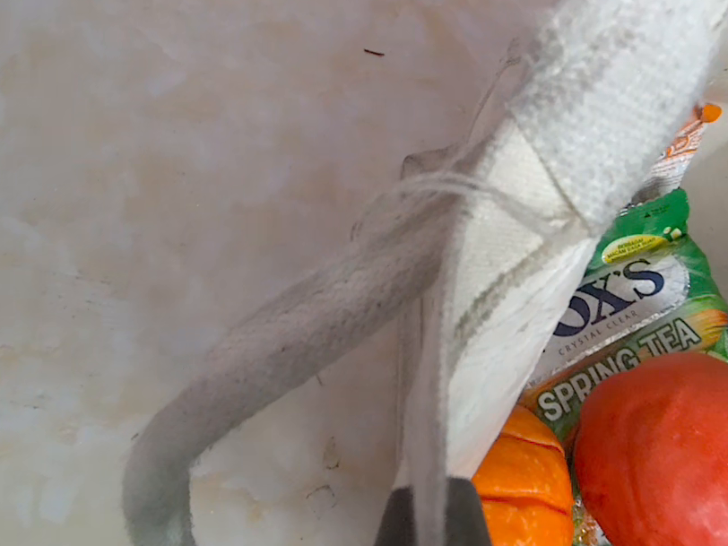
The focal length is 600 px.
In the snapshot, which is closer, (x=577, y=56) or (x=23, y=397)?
(x=577, y=56)

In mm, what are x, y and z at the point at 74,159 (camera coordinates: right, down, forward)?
(-151, -59, 331)

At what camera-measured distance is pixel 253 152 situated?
0.35 meters

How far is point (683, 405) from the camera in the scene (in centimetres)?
19.2

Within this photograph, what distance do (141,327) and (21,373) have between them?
52mm

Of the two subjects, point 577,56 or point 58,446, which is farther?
point 58,446

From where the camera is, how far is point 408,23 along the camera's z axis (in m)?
0.40

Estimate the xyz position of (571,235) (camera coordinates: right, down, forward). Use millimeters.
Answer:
(31, -6, 87)

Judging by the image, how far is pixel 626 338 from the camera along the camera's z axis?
0.822ft

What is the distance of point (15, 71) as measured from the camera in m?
0.34

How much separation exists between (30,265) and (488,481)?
24.1 cm

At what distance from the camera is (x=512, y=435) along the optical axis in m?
0.21

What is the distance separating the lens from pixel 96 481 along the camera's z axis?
300 mm

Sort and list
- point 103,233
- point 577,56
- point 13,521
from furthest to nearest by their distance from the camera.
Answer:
1. point 103,233
2. point 13,521
3. point 577,56

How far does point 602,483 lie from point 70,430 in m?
0.23

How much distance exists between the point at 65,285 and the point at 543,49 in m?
0.29

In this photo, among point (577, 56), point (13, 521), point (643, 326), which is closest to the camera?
point (577, 56)

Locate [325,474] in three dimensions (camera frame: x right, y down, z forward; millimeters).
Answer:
(-16, 91, 320)

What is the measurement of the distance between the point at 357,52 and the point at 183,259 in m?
0.17

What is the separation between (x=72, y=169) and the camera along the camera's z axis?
330mm

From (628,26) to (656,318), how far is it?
0.645 feet

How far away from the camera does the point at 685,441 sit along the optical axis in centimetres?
18.7

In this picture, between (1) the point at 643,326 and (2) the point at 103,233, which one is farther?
(2) the point at 103,233
